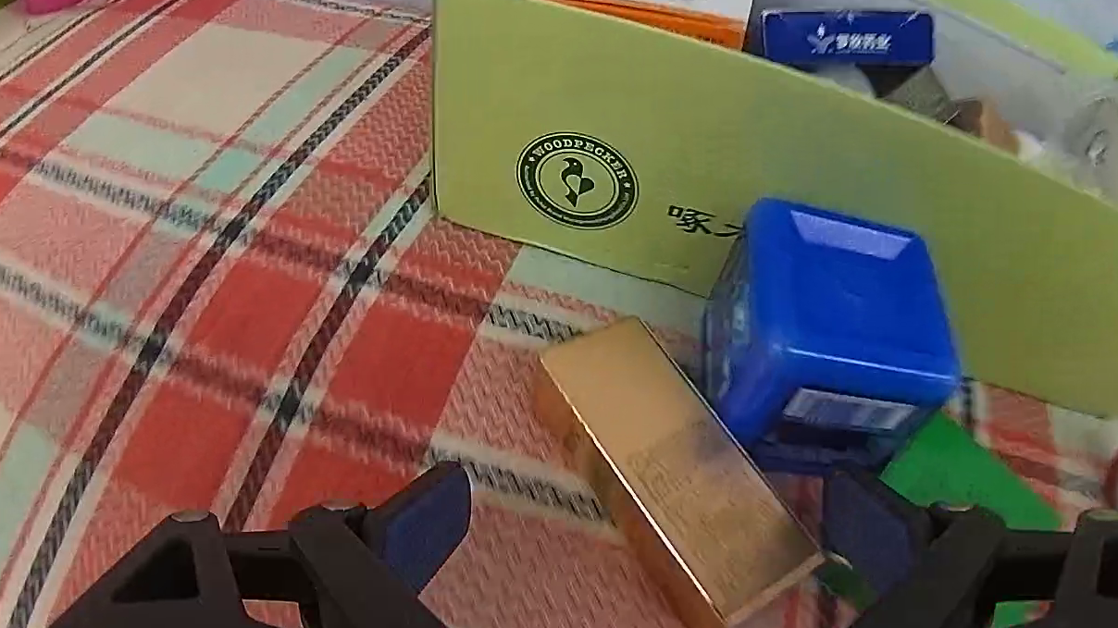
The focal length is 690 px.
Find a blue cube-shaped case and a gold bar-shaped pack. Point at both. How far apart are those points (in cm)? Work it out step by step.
Blue cube-shaped case: pixel (831, 355), depth ≈ 15.0 cm
Gold bar-shaped pack: pixel (692, 506), depth ≈ 15.5 cm
Gap across the image ≈ 4.7 cm
Depth gap = 15.5 − 15.0 = 0.5 cm
Distance = √(gap across the image² + depth gap²) = √(4.7² + 0.5²) = 4.7 cm
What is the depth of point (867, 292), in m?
0.16
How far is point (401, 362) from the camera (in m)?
0.19
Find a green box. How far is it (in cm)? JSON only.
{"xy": [1073, 301], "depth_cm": 19.1}
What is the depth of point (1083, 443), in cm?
22.5
